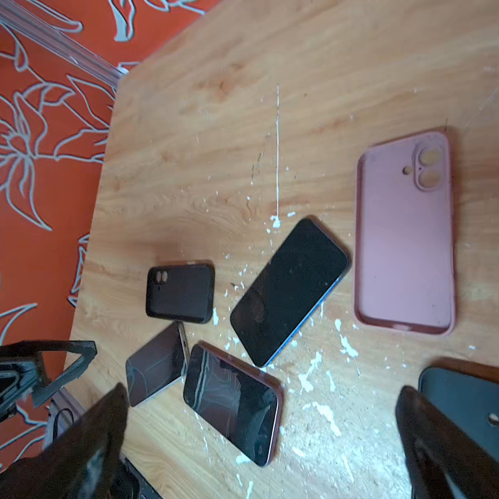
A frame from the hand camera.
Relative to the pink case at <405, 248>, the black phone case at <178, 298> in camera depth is farther.
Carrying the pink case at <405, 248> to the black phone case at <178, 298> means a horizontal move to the left in the frame.
